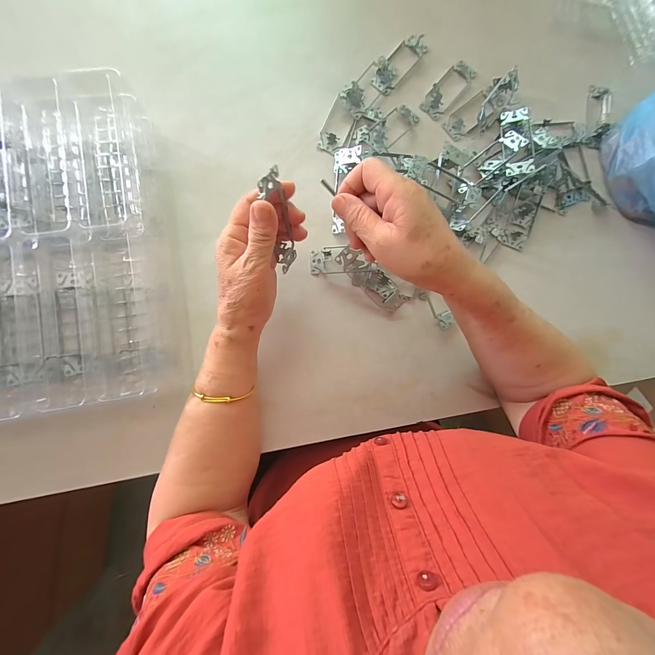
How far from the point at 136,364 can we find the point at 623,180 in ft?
2.258

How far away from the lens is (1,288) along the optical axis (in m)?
0.301

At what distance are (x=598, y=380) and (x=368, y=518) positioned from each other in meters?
0.276

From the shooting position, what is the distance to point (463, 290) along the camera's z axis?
0.258 m

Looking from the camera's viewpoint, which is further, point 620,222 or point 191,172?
point 620,222

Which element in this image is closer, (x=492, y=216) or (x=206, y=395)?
(x=206, y=395)

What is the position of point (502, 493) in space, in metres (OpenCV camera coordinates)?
(0.128, 0.121, 0.219)

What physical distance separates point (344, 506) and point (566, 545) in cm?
14.3

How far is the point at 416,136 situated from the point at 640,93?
0.377 m

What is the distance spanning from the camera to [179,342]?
363 millimetres

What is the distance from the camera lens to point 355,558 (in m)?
0.206

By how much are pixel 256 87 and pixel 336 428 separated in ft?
1.565

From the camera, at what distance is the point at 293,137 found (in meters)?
0.416

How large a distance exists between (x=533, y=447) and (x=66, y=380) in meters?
0.439

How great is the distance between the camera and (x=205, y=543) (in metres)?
0.267

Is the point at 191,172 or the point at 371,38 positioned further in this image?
the point at 371,38

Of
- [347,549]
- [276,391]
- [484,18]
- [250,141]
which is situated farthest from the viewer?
[484,18]

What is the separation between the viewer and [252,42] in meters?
0.416

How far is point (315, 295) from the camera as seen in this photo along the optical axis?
0.391 metres

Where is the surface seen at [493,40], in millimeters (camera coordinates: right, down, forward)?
(265, -457, 476)

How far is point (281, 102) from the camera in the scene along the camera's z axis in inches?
16.45

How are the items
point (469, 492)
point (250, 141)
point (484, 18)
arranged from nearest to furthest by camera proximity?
point (469, 492) < point (250, 141) < point (484, 18)

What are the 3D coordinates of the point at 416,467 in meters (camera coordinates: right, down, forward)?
(0.079, 0.124, 0.265)
